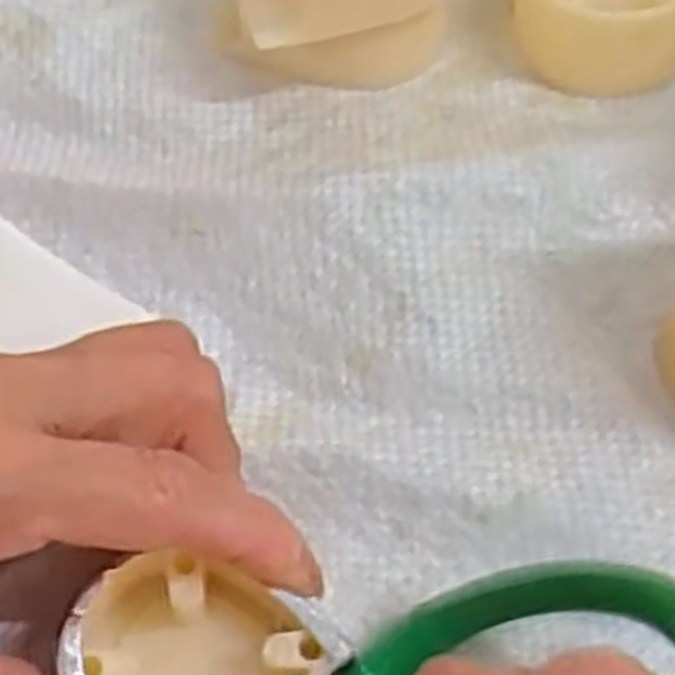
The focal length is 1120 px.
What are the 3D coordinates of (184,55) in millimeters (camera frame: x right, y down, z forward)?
(-43, -79, 319)

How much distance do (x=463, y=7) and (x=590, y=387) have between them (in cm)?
13.3

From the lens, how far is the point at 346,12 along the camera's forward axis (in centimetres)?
29.0

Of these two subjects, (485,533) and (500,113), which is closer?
(485,533)

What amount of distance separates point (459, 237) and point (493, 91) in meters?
0.055

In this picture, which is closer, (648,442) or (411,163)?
(648,442)

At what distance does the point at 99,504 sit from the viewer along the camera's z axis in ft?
0.635

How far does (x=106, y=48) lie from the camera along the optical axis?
1.045ft

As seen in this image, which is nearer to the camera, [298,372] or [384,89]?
[298,372]

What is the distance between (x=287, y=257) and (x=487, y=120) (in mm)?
71

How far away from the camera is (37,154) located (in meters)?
0.297

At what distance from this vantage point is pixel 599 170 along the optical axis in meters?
0.292

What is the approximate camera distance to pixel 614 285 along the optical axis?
279mm

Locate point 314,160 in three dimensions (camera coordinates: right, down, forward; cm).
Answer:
(-0.6, -4.6, 29.4)

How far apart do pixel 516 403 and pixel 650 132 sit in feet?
0.298

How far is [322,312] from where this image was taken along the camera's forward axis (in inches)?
10.74

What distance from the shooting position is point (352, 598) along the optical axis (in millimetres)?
234

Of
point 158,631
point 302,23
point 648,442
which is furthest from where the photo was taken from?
point 302,23

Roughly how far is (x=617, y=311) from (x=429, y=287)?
0.149 ft

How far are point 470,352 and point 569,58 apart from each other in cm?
9.5

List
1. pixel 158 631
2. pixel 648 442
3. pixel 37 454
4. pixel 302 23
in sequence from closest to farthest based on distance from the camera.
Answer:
1. pixel 37 454
2. pixel 158 631
3. pixel 648 442
4. pixel 302 23

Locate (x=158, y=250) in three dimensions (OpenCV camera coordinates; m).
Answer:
(-0.045, -0.022, 0.282)

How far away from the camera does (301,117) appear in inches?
12.11
